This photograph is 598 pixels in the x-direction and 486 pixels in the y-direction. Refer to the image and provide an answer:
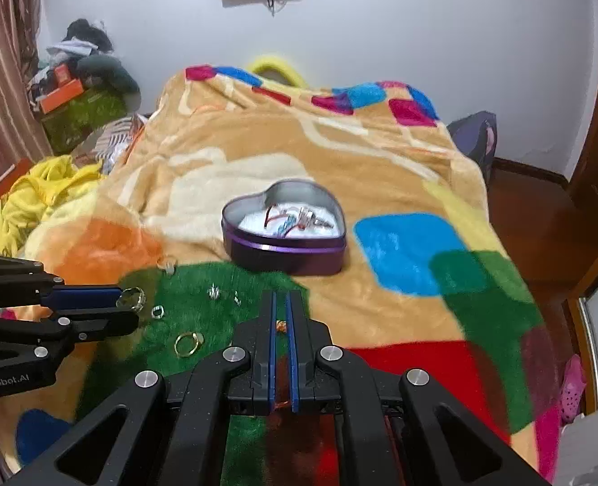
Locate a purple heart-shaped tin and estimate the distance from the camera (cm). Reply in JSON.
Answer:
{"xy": [284, 244], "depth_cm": 19.7}

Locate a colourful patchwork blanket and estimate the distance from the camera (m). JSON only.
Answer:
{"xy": [401, 244], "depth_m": 0.236}

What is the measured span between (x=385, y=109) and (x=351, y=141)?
345mm

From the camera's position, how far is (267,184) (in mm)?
318

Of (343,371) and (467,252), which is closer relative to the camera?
(343,371)

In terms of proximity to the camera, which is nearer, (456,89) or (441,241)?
(441,241)

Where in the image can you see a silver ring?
[131, 296]

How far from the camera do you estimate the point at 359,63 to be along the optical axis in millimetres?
1178

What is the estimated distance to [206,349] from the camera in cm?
16.4

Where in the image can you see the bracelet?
(281, 326)

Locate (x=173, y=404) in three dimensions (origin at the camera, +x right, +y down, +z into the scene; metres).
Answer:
(-0.033, 0.045, 0.060)

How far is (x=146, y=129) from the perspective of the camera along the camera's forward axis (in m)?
0.589

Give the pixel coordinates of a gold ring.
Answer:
[187,344]

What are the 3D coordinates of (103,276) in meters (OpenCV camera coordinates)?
(-0.157, 0.030, 0.184)

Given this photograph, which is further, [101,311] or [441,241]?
[441,241]

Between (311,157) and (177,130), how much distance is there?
360mm

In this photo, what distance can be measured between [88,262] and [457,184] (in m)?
0.539

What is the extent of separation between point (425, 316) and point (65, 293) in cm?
23.8

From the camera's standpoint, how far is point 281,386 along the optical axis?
5.83 inches

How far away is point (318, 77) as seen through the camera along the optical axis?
4.179ft

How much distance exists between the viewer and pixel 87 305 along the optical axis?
13.8 cm

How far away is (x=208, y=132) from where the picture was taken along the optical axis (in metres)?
0.381
